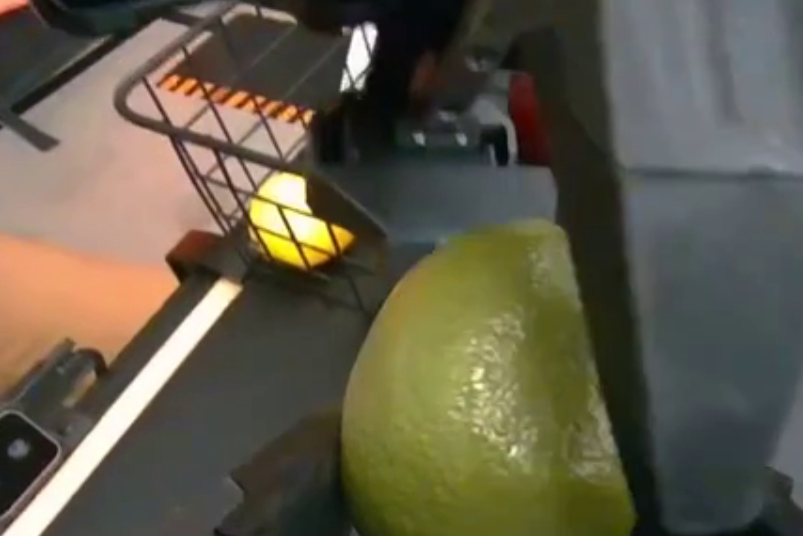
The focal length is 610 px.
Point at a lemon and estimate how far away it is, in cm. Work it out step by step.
Location: (305, 249)
Endpoints: (259, 188), (324, 262)
Size in the image = sqrt((324 - 259)^2 + (262 - 188)^2) = 98 px
True size ≈ 5.5 cm
Depth = focal length * true size / size in the image = 610 * 5.5 / 98 = 34.2 cm
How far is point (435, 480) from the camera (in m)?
0.077
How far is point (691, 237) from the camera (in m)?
0.056
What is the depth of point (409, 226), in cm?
14.6
